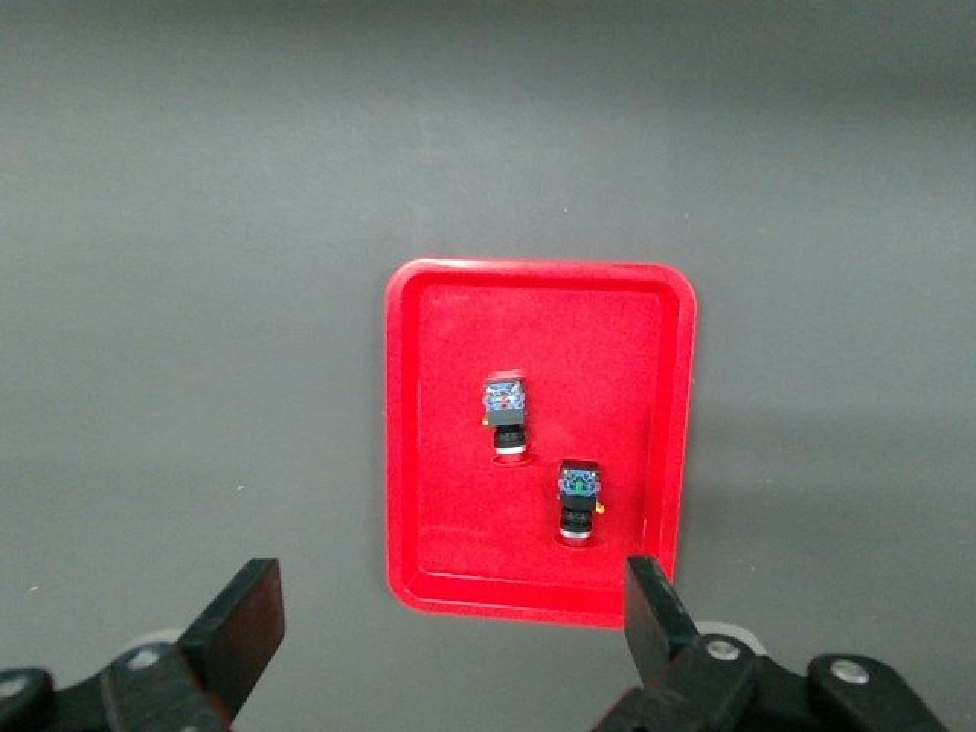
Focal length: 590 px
(1) From the tips of the fingers, how far is it to the tray at (444, 456)? Reply in plain English.
Solution: Distance from the fingertips to the tray at (444, 456): 15.8 inches.
(2) From the tips of the fingers, how far is it to the buttons at (507, 412)? Reply in plain English.
Solution: Distance from the fingertips to the buttons at (507, 412): 14.2 inches.
